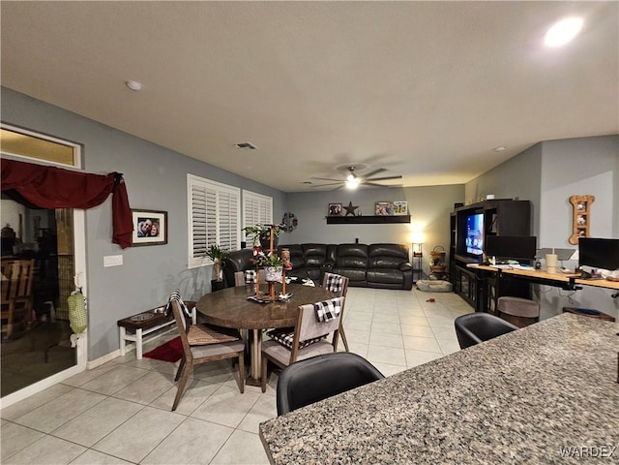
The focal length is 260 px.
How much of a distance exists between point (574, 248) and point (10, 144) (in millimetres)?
6353

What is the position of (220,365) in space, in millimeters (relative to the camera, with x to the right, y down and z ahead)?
(-993, 1477, 2875)

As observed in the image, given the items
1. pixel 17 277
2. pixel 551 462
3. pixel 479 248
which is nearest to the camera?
pixel 551 462

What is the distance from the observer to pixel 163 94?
2307 millimetres

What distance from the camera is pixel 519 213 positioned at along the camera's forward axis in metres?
3.80

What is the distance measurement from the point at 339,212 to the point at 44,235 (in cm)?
636

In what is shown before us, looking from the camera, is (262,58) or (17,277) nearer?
(262,58)

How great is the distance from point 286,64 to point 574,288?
370 cm

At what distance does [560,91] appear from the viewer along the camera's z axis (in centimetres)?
226

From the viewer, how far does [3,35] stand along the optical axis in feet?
5.29

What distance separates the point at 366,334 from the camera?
3662mm

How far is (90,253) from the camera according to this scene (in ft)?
9.27

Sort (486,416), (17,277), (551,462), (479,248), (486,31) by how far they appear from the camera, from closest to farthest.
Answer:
(551,462), (486,416), (486,31), (17,277), (479,248)

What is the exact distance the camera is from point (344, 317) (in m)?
4.41

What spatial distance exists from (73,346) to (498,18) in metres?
4.47

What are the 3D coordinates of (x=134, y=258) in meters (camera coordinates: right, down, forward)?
(-2.24, 0.33, 3.32)

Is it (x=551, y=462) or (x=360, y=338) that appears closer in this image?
(x=551, y=462)

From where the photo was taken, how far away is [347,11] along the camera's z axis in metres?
1.44

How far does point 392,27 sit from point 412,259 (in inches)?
257

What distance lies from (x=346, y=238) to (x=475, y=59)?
20.1 feet

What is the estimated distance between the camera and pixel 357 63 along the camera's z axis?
188cm

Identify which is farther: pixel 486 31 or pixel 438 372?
pixel 486 31

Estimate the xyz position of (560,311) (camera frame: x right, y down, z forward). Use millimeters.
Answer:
(3382, 1062, 3488)
